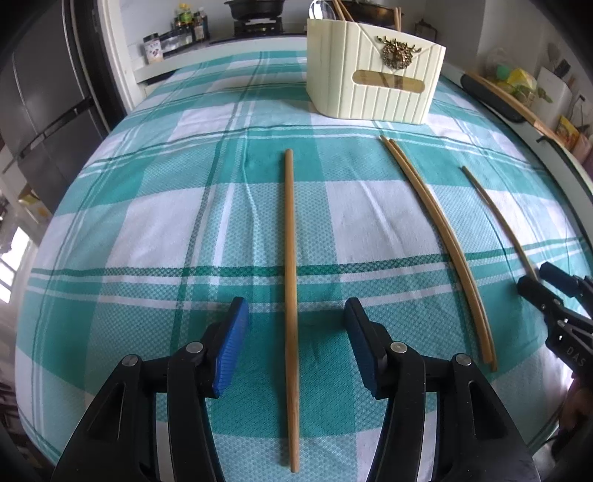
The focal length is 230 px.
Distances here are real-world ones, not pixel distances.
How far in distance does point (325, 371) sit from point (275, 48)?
0.74 meters

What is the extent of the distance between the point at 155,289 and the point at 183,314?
3.0 centimetres

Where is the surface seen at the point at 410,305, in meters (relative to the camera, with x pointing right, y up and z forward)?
(0.070, -0.036, 0.123)

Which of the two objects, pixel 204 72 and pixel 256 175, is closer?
pixel 256 175

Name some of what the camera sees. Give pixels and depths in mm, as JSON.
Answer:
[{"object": "cream holder", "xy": [374, 74], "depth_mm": 192}, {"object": "checked cloth", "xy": [148, 230], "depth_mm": 155}]

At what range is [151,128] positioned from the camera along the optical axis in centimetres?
25.6

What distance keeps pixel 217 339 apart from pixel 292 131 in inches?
8.48

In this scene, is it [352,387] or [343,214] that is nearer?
[352,387]

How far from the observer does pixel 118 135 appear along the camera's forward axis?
261 mm

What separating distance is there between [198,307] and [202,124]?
9.19 inches

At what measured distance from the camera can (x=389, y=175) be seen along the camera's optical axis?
0.19m

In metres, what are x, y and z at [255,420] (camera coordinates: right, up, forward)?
(-0.020, -0.088, 0.090)

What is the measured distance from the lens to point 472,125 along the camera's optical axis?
280 millimetres

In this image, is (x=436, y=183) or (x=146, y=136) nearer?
(x=436, y=183)

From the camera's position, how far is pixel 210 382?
0.06 meters

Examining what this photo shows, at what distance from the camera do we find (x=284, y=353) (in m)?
0.11

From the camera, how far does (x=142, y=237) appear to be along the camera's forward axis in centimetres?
15.2

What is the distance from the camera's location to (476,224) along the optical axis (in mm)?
158
